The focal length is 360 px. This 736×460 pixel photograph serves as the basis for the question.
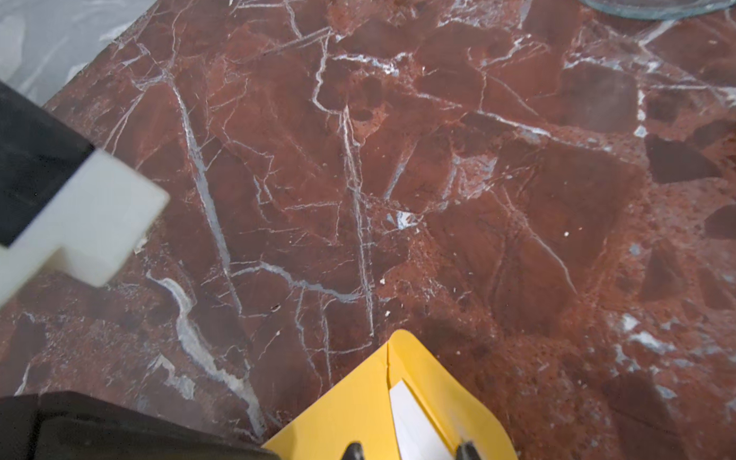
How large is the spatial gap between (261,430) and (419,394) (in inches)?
3.05

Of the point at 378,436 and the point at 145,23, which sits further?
the point at 145,23

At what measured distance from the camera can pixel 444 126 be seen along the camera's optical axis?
0.204 metres

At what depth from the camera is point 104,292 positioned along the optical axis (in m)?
0.239

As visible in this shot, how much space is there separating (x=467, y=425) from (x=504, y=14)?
0.738ft

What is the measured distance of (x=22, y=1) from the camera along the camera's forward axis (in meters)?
0.382

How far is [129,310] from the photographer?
225mm

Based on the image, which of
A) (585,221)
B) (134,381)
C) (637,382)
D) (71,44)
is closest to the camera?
(637,382)

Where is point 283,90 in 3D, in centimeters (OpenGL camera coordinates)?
(-5.8, 9.0, -26.7)

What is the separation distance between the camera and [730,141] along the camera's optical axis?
0.476 ft

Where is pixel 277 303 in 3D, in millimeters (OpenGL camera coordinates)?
(-46, -36, -191)

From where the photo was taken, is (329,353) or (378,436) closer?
(378,436)

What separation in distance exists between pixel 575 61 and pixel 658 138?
0.062m

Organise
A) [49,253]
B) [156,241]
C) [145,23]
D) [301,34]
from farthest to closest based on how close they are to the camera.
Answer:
[145,23]
[301,34]
[156,241]
[49,253]

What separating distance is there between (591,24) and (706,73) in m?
0.065

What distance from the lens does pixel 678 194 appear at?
5.65 inches

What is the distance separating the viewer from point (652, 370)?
0.120m

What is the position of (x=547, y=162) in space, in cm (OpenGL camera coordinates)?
(9.0, 3.1, -17.2)

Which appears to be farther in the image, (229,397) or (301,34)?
(301,34)

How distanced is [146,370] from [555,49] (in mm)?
281

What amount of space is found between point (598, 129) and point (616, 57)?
4.6cm

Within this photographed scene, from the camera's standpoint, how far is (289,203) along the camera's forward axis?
21.9 centimetres

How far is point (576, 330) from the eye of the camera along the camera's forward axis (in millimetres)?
135
